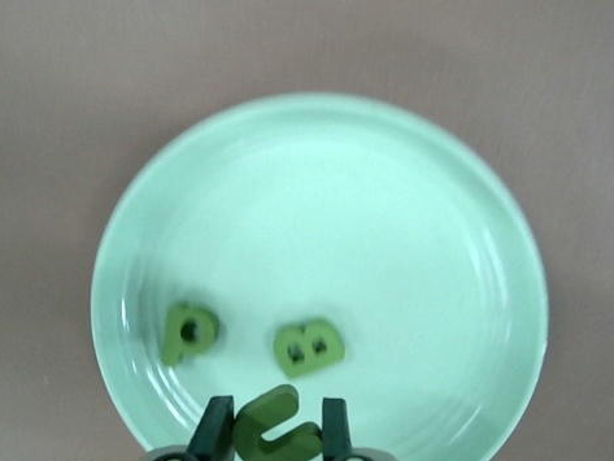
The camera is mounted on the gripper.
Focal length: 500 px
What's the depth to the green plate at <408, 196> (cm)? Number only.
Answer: 22.3
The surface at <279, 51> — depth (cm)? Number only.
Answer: 22.3
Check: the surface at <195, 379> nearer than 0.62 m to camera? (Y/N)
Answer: Y
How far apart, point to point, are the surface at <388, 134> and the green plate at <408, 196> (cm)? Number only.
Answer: 3.1
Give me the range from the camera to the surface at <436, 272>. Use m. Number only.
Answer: 0.229
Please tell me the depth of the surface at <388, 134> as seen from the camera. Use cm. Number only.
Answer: 20.7
